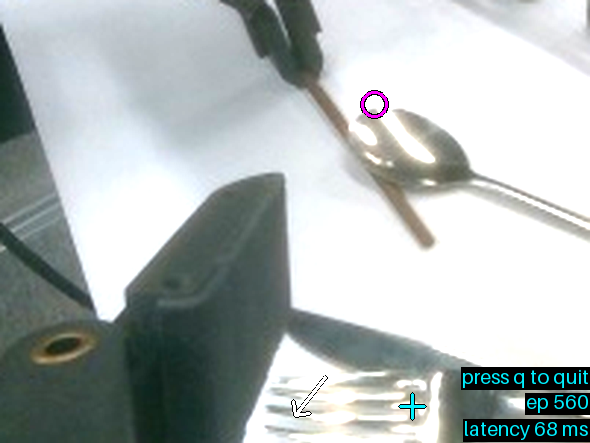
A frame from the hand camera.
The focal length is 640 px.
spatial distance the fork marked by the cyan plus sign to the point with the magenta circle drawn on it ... 143 mm
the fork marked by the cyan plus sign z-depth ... 184 mm
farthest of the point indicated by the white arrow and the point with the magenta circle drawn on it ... the point with the magenta circle drawn on it
